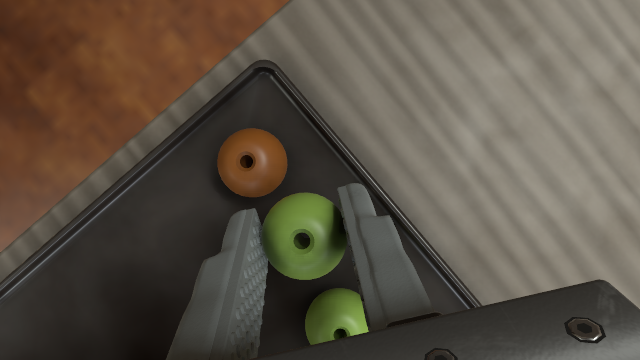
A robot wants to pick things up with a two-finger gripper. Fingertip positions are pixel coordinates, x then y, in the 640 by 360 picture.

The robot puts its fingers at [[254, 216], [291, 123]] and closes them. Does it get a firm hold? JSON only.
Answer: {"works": true}

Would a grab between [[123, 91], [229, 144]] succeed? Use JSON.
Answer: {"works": false, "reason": "finger_hits_object"}

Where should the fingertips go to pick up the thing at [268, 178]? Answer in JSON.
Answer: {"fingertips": [[243, 216], [273, 112]]}

